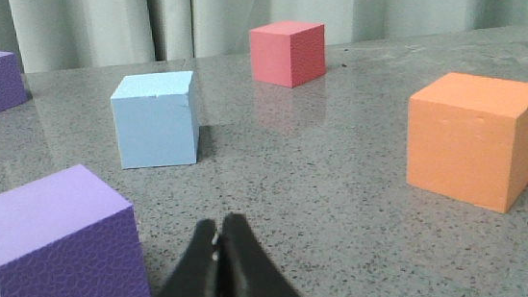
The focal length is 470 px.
At which pixel can you see an orange cube, and how far away, in centimeters? -> (467, 139), 27.8 centimetres
